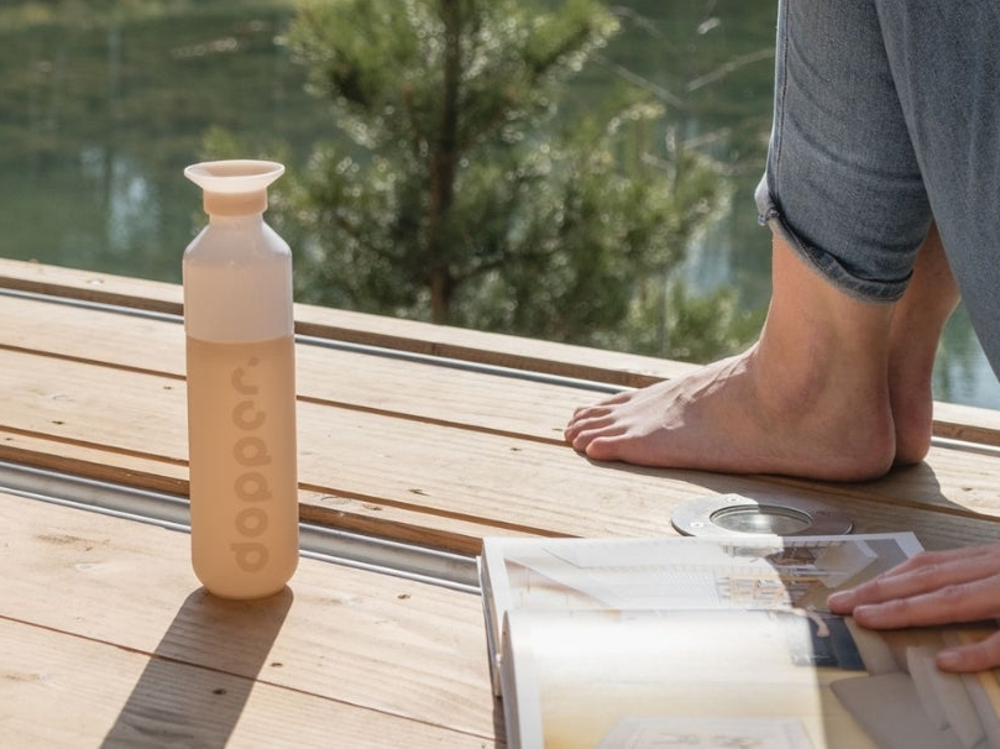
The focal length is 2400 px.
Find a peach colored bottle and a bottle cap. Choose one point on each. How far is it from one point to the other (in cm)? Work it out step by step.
Peach colored bottle: pixel (241, 387), depth ≈ 138.7 cm
Bottle cap: pixel (234, 184), depth ≈ 137.2 cm
Difference across the image ≈ 11.7 cm
Depth difference = 138.7 - 137.2 = 1.5 cm
Distance = √(difference across the image² + depth difference²) = √(11.7² + 1.5²) = 11.8 cm
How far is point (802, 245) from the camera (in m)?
1.595
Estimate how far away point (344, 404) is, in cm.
179.8
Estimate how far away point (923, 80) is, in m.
1.436
